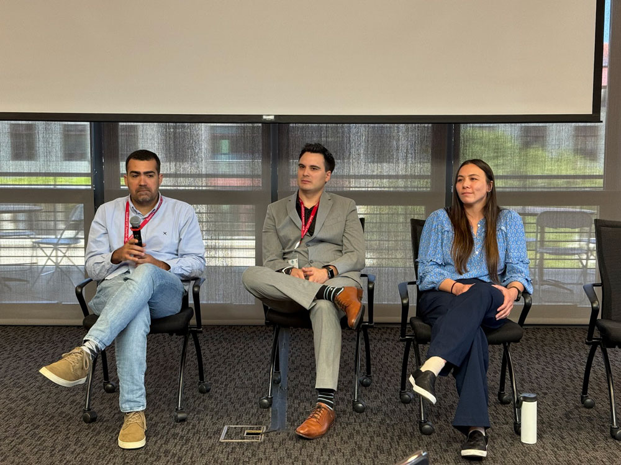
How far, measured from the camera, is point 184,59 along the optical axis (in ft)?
13.5

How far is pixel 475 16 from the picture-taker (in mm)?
4070

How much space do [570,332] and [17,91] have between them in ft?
14.3

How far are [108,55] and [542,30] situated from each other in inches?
115

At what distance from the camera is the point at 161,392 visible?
132 inches

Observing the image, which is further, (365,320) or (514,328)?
(365,320)

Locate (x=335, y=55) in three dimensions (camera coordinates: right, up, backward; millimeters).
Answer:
(170, 1197, -4117)

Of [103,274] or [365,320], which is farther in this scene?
[365,320]

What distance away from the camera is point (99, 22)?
4102 mm

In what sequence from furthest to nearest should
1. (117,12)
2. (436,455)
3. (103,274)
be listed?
(117,12)
(103,274)
(436,455)

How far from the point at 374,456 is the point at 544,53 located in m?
2.91

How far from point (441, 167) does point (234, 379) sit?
7.40ft

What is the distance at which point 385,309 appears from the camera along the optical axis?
15.8 ft

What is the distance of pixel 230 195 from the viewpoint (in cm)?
469

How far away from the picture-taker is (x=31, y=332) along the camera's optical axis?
4594 mm

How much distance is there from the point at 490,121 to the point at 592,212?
122 cm

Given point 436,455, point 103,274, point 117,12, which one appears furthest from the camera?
point 117,12

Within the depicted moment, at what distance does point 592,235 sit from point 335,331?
2702 mm

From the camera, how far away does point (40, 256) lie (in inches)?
188

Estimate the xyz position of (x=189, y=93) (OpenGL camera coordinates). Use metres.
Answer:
(-0.82, 0.94, -4.14)

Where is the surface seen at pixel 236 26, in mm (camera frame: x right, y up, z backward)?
(-498, 1380, -4090)

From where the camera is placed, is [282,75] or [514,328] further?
[282,75]

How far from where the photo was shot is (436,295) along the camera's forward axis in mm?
3100
